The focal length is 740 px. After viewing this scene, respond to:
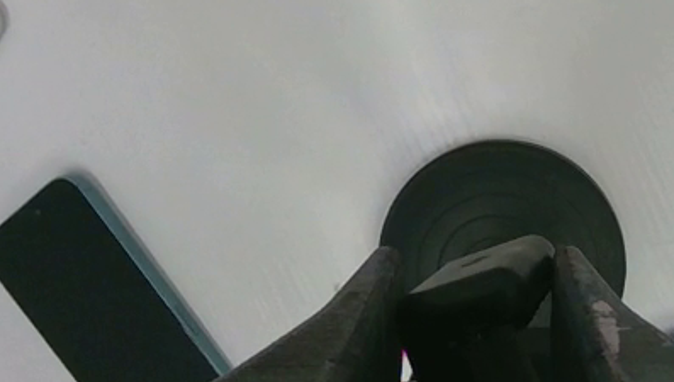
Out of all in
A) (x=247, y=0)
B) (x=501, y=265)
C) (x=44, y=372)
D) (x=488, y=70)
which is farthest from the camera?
(x=44, y=372)

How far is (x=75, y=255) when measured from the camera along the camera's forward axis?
0.398 meters

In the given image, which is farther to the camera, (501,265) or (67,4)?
(67,4)

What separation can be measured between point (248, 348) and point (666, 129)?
0.229 m

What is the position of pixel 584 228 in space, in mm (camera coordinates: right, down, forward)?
(107, 16, 306)

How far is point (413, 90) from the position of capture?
0.336 meters

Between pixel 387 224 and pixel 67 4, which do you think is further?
pixel 67 4

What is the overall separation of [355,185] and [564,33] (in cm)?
12.0

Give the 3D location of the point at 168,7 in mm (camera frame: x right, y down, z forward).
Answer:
(-78, -88, 372)

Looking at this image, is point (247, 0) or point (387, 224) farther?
point (247, 0)

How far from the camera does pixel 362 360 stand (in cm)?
9.0

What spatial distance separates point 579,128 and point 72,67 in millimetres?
252

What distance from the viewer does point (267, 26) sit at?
1.170 feet

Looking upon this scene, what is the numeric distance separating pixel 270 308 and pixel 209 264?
3.8 cm

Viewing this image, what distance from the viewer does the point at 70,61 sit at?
1.295 ft

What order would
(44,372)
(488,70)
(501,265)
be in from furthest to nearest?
(44,372) → (488,70) → (501,265)

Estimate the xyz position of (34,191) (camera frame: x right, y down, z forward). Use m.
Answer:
(-0.150, -0.001, 0.412)

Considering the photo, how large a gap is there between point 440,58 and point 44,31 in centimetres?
20.1

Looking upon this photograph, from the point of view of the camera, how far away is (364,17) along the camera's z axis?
1.115 ft

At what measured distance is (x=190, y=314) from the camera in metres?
0.393

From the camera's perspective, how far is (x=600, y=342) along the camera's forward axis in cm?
8.9

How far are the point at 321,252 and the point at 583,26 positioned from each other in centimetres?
16.2

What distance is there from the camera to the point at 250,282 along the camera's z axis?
0.378 metres
